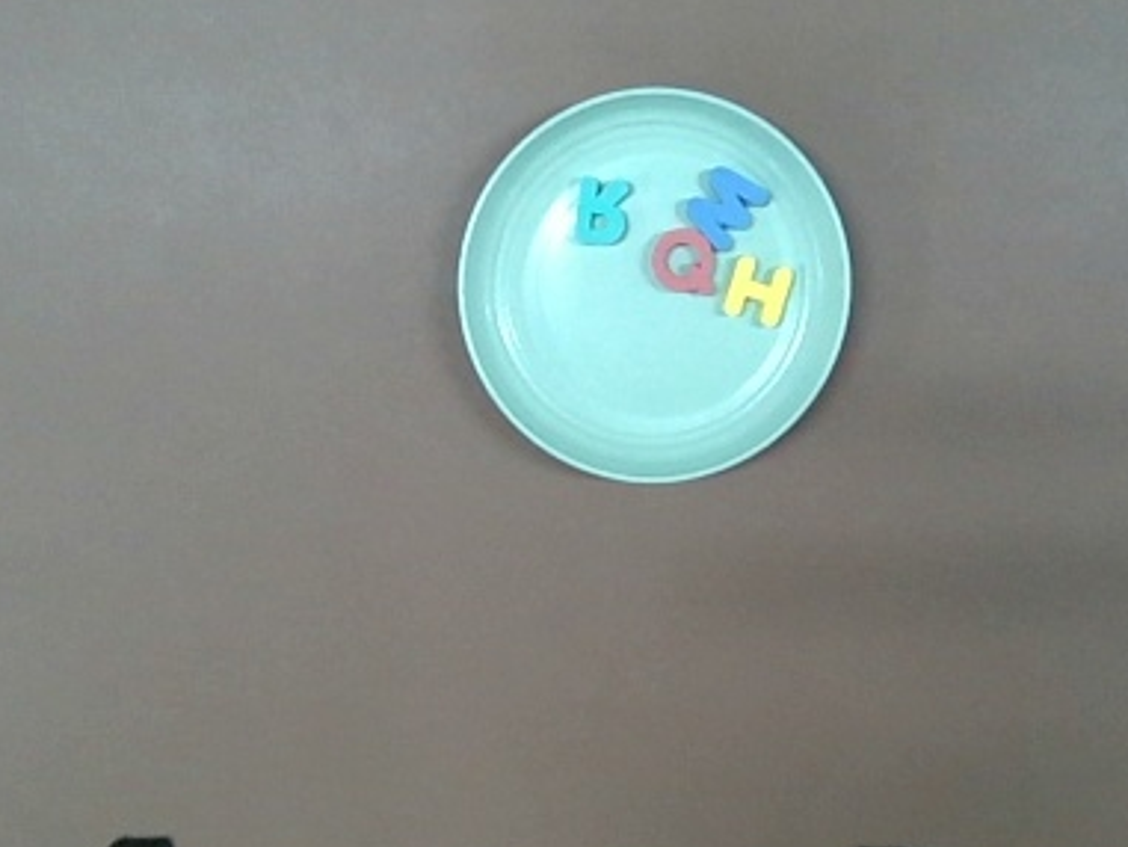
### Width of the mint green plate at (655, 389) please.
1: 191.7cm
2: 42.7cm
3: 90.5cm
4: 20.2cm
4: 20.2cm

